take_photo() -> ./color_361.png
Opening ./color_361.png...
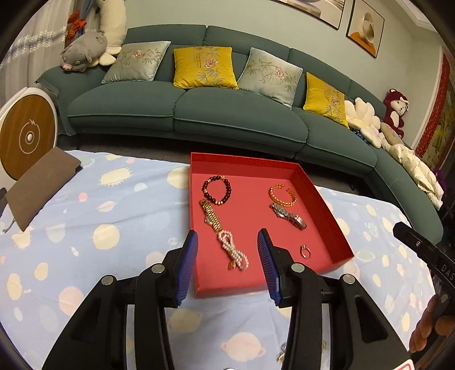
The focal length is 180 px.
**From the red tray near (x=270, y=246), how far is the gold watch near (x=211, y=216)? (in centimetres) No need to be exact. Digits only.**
18

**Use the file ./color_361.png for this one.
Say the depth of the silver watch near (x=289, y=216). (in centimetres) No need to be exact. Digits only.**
30

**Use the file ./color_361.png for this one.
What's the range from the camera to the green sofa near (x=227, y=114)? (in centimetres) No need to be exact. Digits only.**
77

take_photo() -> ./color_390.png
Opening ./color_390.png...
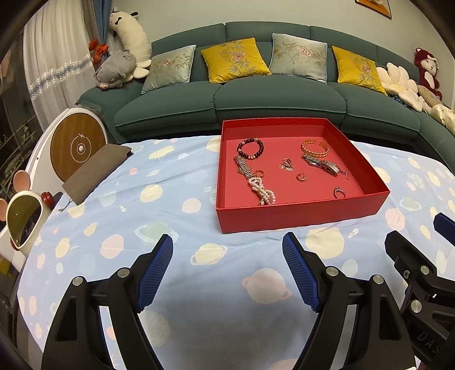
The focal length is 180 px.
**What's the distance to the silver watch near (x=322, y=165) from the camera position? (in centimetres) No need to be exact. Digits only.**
28

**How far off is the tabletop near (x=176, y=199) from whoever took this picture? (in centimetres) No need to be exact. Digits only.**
27

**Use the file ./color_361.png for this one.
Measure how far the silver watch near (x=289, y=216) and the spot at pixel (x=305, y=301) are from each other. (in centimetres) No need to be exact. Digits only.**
26

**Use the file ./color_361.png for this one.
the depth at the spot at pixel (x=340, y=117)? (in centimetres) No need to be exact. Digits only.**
106

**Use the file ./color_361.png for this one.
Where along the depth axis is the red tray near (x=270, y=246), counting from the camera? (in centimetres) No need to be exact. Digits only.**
10

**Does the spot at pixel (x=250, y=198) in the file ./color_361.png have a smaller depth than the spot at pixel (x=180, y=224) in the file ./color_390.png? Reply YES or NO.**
NO.

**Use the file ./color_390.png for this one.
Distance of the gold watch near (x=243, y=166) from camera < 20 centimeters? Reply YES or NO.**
NO.

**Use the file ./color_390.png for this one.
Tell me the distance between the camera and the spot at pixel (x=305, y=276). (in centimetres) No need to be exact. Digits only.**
7

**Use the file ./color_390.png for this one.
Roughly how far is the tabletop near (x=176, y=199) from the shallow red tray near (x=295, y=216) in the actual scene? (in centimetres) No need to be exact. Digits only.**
18

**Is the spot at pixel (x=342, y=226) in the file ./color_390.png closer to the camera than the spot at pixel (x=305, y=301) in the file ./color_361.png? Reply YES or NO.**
NO.

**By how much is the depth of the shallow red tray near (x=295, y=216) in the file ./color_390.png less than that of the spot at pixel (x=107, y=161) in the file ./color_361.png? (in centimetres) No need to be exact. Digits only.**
12

